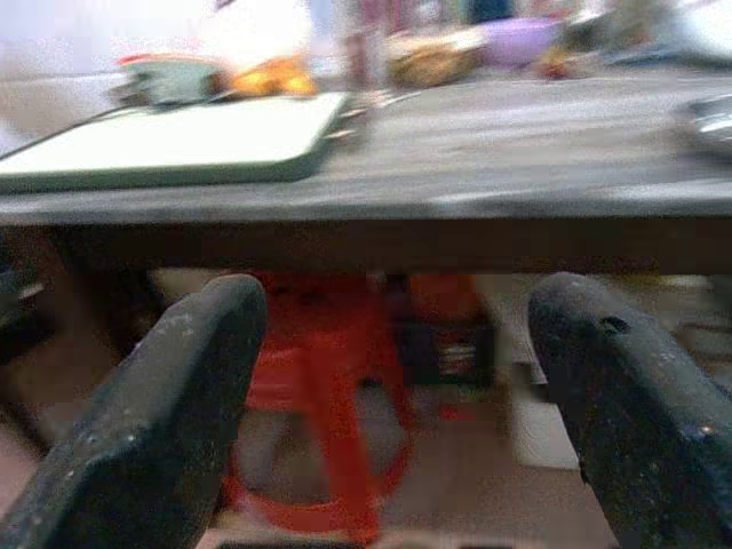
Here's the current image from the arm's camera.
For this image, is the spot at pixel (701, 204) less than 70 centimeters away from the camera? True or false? True
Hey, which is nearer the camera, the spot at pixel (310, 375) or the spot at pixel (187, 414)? The spot at pixel (187, 414)
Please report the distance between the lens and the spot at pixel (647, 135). 44.1 centimeters
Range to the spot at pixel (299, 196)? 40.6 centimeters
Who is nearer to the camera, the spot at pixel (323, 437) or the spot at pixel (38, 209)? The spot at pixel (38, 209)
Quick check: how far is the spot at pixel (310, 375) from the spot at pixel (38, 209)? 35.2 centimeters
